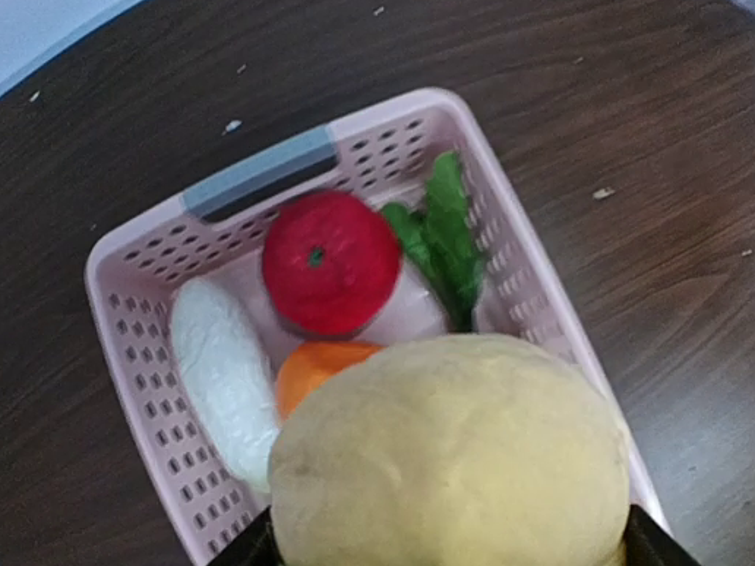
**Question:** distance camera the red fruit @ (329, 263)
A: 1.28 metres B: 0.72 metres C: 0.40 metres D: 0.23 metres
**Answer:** D

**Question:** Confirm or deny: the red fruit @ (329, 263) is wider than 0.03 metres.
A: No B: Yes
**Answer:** B

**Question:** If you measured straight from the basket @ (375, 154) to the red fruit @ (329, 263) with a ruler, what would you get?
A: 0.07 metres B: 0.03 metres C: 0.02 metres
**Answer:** A

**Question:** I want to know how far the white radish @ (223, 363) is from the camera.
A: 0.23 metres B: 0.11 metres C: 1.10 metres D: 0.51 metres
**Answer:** A

